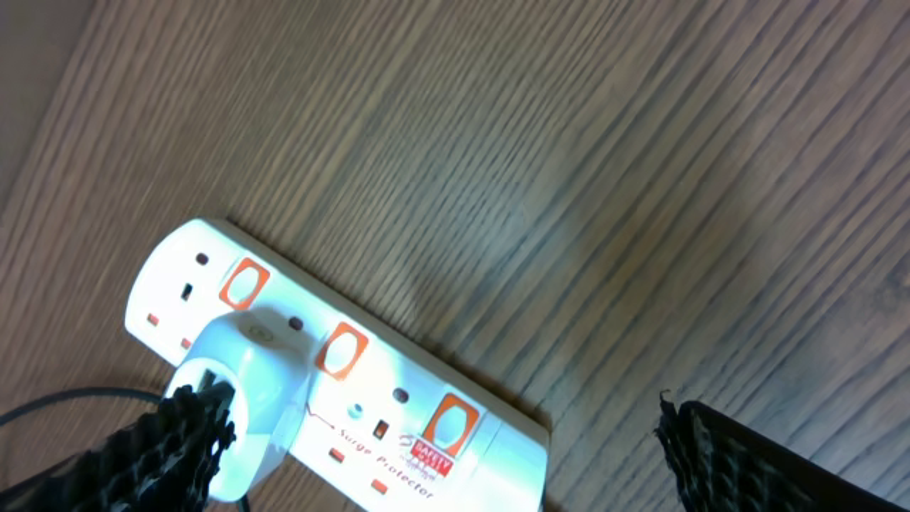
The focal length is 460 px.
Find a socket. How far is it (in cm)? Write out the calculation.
Position in the image: (413, 438)
Edges: (294, 457), (382, 323)
Size in pixels = sqrt((382 - 294)^2 + (457 - 323)^2) = 160 px
Physical size: about 6.9 cm
Distance = focal length * physical size / size in pixels = 460 * 6.9 / 160 = 19.8 cm
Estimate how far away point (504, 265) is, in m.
0.20
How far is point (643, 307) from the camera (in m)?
0.19
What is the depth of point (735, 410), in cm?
18.1
